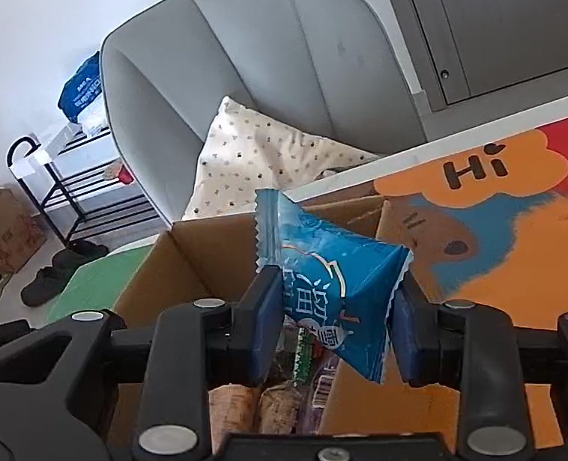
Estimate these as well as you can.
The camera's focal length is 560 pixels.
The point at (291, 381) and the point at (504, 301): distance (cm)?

14.0 centimetres

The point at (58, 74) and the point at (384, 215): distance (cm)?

213.7 centimetres

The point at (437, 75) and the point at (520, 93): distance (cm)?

31.3 centimetres

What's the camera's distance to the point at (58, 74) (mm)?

2079 millimetres

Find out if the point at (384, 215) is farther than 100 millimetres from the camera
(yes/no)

Yes

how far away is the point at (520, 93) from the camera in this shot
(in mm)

1834 millimetres

